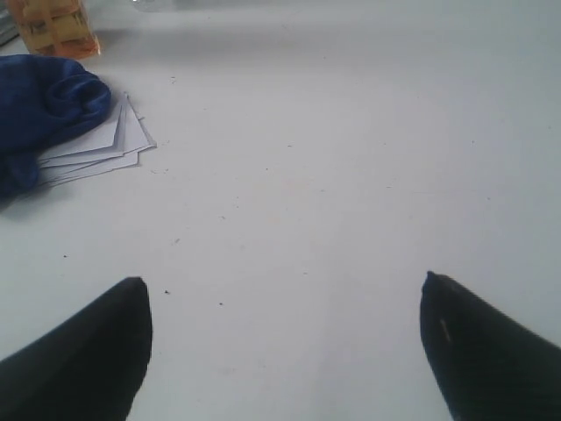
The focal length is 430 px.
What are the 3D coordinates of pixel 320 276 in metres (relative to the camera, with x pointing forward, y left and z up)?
(0.263, -0.025, -0.052)

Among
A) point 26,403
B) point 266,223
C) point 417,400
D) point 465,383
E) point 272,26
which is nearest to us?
point 26,403

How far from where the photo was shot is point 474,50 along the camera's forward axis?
0.48m

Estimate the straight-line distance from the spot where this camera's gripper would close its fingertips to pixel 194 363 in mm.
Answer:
130

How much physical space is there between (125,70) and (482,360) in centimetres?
48.2

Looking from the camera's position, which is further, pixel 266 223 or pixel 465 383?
pixel 266 223

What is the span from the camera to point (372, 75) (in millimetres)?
448

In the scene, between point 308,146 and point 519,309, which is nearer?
point 519,309

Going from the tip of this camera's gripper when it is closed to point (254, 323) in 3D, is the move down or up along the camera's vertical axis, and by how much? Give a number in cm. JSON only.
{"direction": "down", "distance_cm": 4.2}

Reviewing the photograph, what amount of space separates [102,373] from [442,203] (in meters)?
0.26

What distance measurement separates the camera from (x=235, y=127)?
0.39m

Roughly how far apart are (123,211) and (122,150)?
0.239 feet

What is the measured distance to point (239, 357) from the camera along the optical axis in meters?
0.23

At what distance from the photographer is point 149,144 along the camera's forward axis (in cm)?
37.4

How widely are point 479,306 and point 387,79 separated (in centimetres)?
37.6

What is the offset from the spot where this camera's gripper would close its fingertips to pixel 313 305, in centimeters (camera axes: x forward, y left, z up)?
(12.9, -1.8, -3.4)

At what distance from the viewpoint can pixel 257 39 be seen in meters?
0.54

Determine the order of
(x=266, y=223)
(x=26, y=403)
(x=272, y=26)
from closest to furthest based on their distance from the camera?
(x=26, y=403)
(x=266, y=223)
(x=272, y=26)

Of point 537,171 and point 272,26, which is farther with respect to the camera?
point 272,26

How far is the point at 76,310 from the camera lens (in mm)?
255

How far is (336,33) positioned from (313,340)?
41.1 cm

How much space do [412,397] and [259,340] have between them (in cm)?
8.1

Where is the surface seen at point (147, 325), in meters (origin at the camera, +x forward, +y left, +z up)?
(0.116, 0.035, -0.036)

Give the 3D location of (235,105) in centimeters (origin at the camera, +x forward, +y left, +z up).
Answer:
(41.9, 4.2, 8.3)

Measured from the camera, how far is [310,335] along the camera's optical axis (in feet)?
0.77

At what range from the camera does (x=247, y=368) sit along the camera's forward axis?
22.3cm

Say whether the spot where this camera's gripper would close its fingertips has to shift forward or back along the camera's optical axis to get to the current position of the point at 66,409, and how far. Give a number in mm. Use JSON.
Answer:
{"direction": "back", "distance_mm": 43}
